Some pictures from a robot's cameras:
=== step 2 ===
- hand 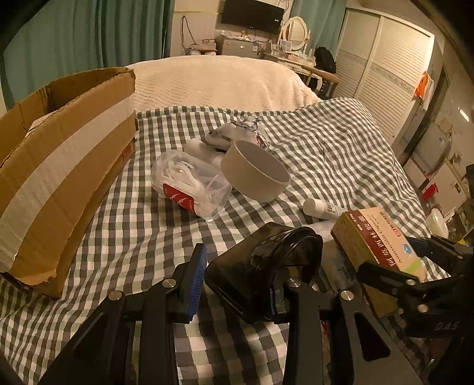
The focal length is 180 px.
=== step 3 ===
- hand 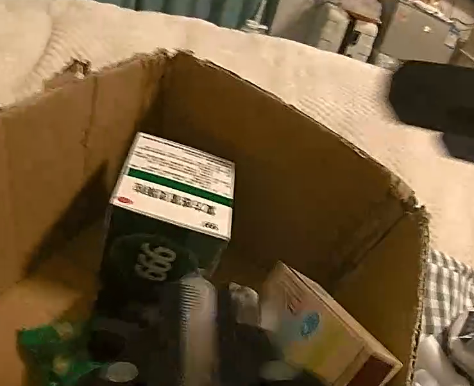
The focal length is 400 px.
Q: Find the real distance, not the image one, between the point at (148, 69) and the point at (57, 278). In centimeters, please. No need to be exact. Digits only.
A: 16
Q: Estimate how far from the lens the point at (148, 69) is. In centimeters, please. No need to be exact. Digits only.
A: 27
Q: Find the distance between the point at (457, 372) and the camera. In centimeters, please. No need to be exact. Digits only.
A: 29
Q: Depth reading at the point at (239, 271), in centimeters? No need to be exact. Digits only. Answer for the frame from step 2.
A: 10
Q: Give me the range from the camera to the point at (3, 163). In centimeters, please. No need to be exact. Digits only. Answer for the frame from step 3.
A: 18
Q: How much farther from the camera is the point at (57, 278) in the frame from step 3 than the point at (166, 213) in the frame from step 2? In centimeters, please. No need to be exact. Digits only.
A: 5
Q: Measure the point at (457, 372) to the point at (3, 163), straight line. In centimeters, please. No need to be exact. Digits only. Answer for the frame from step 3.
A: 38
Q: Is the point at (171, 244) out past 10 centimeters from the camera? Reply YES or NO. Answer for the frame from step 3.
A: YES.
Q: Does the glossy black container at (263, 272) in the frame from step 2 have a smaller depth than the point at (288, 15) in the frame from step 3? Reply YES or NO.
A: YES.
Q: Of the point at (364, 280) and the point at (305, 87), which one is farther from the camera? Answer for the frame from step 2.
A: point at (305, 87)
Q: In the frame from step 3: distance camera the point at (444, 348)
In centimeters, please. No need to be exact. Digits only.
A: 31
